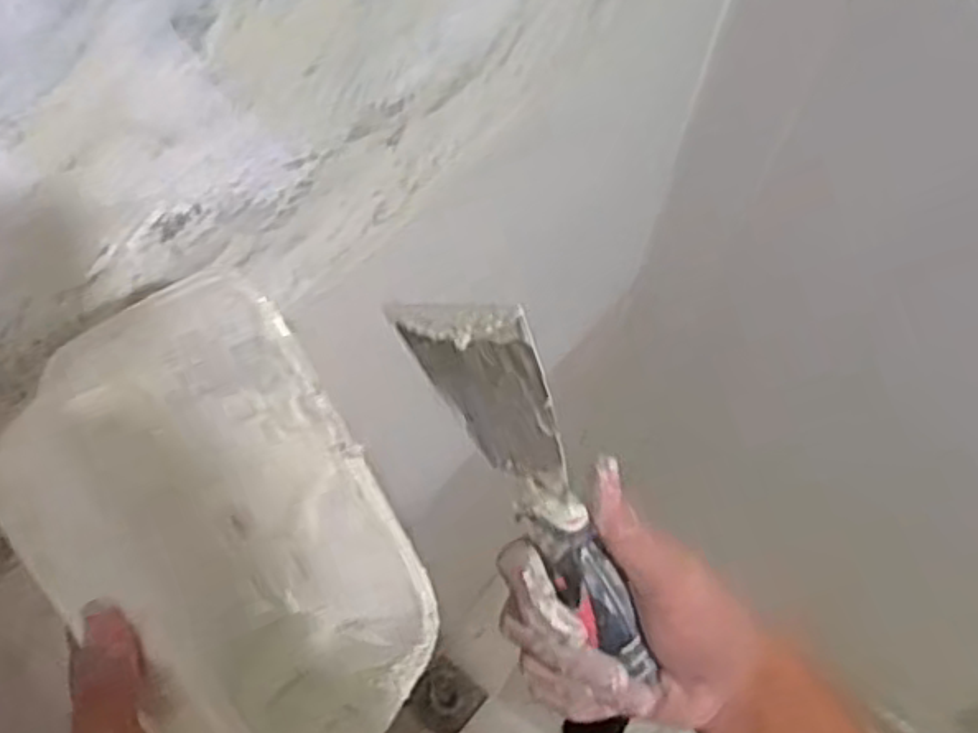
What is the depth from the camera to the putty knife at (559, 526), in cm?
36.5
